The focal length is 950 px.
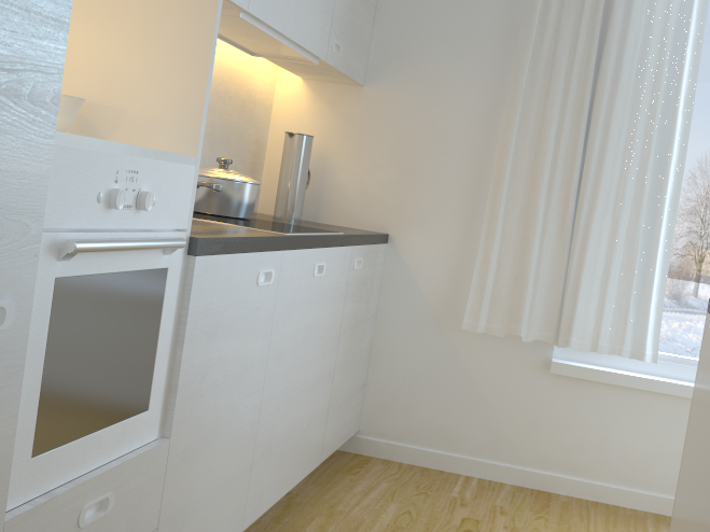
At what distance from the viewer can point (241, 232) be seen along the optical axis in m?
2.55

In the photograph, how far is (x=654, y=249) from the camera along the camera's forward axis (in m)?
3.68

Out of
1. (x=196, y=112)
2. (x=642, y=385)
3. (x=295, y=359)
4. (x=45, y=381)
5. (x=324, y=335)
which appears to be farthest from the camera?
(x=642, y=385)

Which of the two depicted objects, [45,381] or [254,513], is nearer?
[45,381]

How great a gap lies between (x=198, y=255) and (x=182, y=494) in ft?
1.88

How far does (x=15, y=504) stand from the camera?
5.25 ft

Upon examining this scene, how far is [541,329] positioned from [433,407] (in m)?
0.58

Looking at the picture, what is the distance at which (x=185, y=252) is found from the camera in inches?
82.3

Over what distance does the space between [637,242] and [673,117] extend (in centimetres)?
51

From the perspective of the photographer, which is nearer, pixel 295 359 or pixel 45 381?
pixel 45 381

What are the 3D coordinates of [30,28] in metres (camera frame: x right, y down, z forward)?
(-0.46, -0.34, 1.39)

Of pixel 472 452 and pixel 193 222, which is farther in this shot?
pixel 472 452

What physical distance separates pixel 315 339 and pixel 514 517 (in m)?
1.06

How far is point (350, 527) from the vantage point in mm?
3183

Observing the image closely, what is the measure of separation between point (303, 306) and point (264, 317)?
14.1 inches

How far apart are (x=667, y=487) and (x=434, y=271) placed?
4.24ft

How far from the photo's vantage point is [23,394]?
1.57 metres

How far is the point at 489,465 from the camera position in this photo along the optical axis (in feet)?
13.0

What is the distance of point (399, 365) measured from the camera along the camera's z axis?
4.04 m

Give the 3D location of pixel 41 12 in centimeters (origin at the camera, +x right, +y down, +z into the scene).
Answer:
(-45, -37, 141)

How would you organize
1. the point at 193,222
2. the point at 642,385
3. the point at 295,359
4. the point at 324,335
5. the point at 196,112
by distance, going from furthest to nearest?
the point at 642,385
the point at 324,335
the point at 295,359
the point at 193,222
the point at 196,112

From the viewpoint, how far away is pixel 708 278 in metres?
3.81

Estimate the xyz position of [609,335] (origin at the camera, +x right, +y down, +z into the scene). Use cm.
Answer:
(101, 28, 371)
